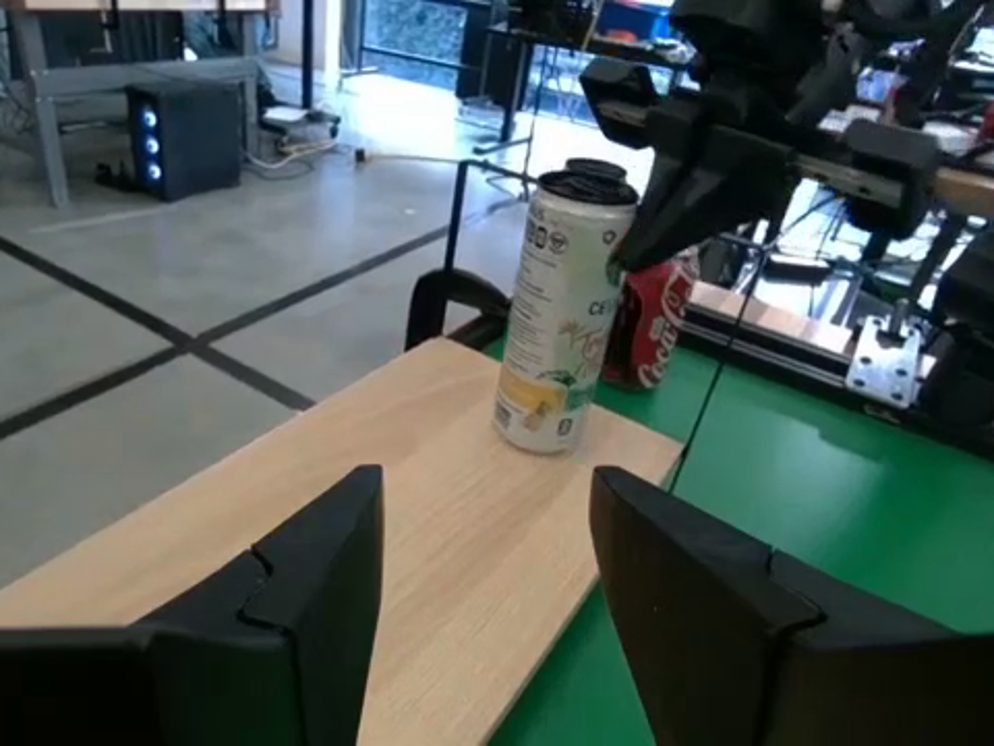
**From the hand camera, give the white can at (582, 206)'s vertical offset from the gripper centerline. [centimeters]**
2.1 up

**Am I to the right of the white can, meaning I should slide left?**
no

**how far in front of the tool tip is the white can, along the approach
[centimeters] Just the number.**
26.5

